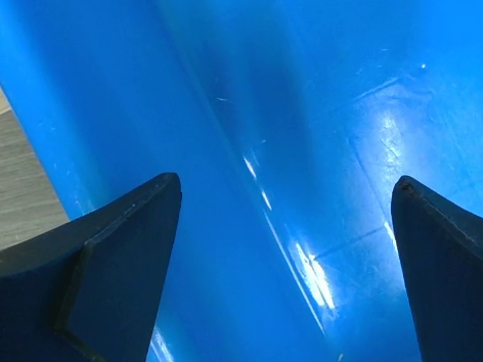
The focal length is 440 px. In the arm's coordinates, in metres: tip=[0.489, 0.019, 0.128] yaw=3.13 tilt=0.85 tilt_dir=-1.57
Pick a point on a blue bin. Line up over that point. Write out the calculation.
Blue bin: at (295, 42)
Spot straight below the gripper: (287, 158)
Error right in the image ≈ 0.004 m
Error up in the image ≈ 0.066 m
Image right, in the arm's axes = (cos(yaw), sin(yaw)) = (cos(3.13), sin(3.13)) = (-1.000, 0.012)
Image up, in the arm's axes = (-sin(yaw), cos(yaw)) = (-0.012, -1.000)
Move = error right * image right + error up * image up = 0.004 * (-1.000, 0.012) + 0.066 * (-0.012, -1.000) = (-0.005, -0.066) m
Target = tip + move = (0.489, 0.019) + (-0.005, -0.066) = (0.484, -0.047) m
Distance to move = sqrt((-0.005)^2 + (-0.066)^2) = 0.066 m
Lined up before the move (within 0.02 m)? 0.066 >= 0.02, so no
